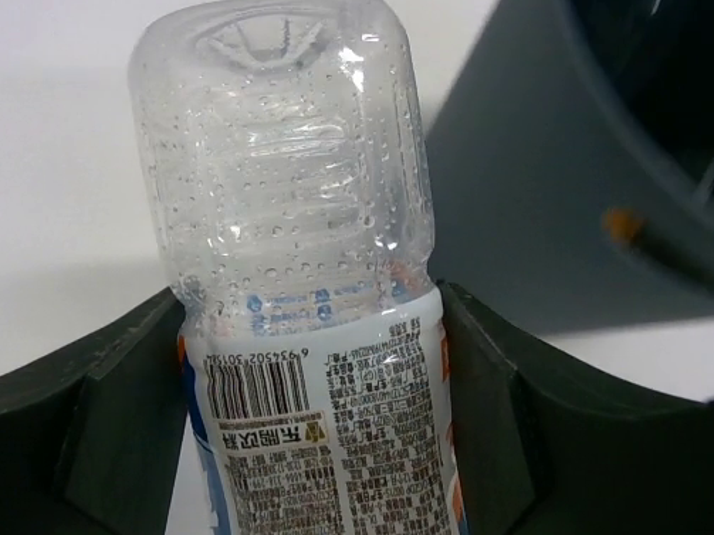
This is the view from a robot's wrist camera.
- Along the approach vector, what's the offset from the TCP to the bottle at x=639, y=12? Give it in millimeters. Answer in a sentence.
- Measured along the approach axis, the fingertips are short of the bottle at x=639, y=12 by 190mm.
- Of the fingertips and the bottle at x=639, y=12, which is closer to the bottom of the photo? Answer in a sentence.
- The fingertips are closer to the bottom edge than the bottle at x=639, y=12.
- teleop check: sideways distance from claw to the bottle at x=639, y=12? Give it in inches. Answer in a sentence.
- In the left-right direction, the bottle at x=639, y=12 is displaced from the claw by 6.5in to the right.
